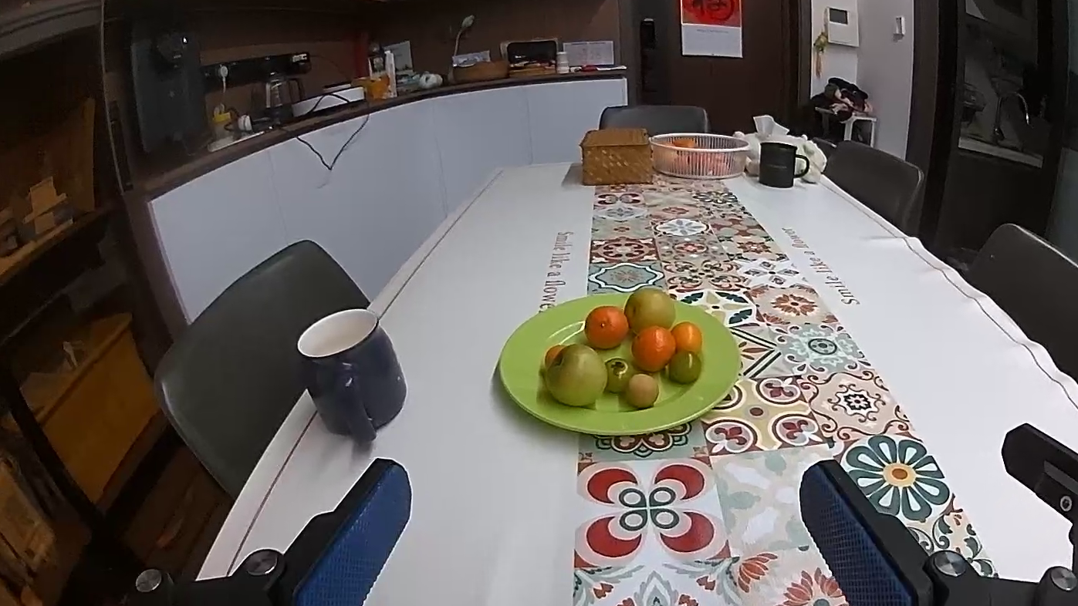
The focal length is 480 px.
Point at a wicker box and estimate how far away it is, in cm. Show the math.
Pixel: (612, 154)
Opposite edges: (582, 157), (651, 155)
Size in the image = √((651 - 582)² + (157 - 155)²) = 69 px
Physical size ≈ 15.3 cm
Distance = focal length × physical size / size in the image = 480 × 15.3 / 69 = 106.4 cm
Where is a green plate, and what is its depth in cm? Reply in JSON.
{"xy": [561, 324], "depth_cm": 48.7}
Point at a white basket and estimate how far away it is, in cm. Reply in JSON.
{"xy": [680, 154], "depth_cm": 103.6}
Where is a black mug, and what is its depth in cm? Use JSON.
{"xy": [350, 370], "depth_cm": 33.7}
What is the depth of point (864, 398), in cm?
38.2
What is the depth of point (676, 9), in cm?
203.2
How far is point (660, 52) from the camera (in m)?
2.16
